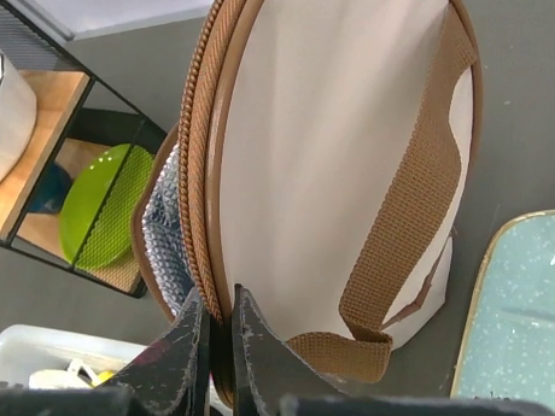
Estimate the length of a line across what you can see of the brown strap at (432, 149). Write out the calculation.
Actual span ≈ 12.4 cm
Opposite edges: (363, 340), (471, 44)
Apparent span = √((471 - 363)² + (340 - 44)²) = 315 px
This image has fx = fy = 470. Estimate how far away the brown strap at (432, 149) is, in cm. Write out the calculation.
Depth = focal length · actual span / apparent span = 470 · 12.4 / 315 = 18.5 cm
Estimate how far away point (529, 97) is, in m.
0.352
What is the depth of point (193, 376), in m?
0.082
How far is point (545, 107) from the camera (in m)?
0.343
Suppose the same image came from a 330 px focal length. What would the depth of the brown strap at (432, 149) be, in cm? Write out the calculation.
Depth = focal length · actual span / apparent span = 330 · 12.4 / 315 = 13.0 cm
